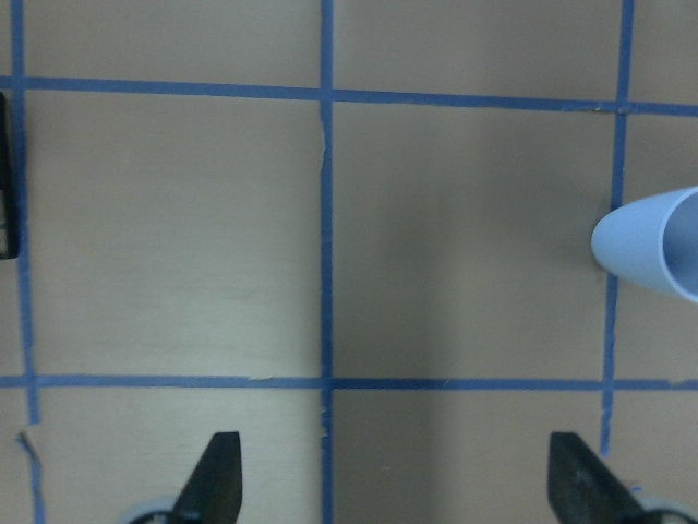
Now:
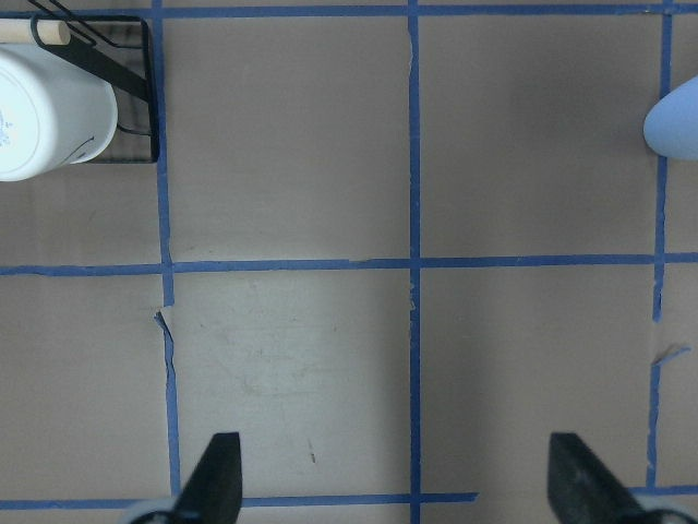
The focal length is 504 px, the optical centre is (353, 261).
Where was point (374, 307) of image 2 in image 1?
[277, 433]
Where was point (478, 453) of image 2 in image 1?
out of view
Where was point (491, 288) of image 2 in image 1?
[414, 415]
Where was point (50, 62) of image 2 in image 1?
out of view
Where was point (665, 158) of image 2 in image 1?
[616, 277]
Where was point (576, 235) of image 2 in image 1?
[513, 356]
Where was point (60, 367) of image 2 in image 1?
out of view
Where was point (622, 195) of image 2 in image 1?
[565, 313]
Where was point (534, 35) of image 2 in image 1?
[471, 129]
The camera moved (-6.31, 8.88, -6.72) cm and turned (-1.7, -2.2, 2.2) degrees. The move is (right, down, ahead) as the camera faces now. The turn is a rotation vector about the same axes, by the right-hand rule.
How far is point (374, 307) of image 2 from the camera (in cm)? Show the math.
Match in image 1: (277, 433)
Lens distortion: small
Without the rotation = (277, 433) rotated by (1.7, 2.2, -2.2) degrees = (304, 418)
Disparity in y = 418 - 307 = 111 px
Pixels from centre = 418 - 261 = 157 px
Depth = (focal length · move down - pixels from centre · move ahead) / disparity = (504 · 8.88 - 157 · (-6.72)) / 111 = (4475.52 - (-1055.04)) / 111 = 5530.56 / 111 = 49.8 cm
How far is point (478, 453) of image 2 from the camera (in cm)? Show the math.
Match in image 1: out of view, so can't triangulate
Depth ≈ 51.1 cm
